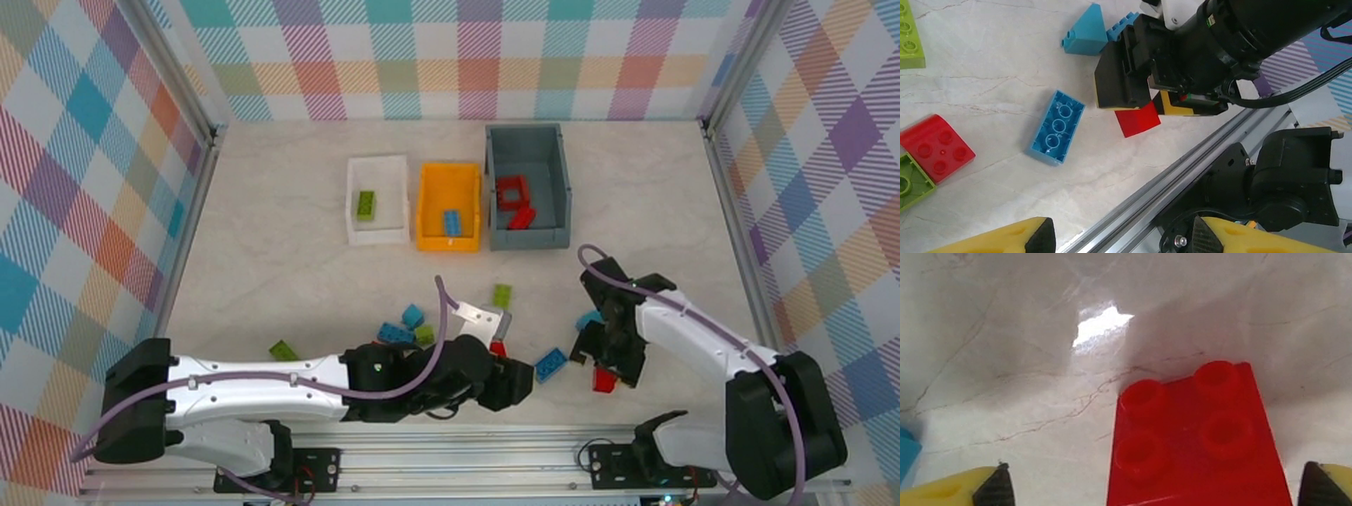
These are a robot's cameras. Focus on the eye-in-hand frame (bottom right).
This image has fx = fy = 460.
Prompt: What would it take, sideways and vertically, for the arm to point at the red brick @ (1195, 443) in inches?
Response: Slide 0.3 inches to the right and 0.5 inches up.

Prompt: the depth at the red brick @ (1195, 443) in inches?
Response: Maybe 3.4 inches.

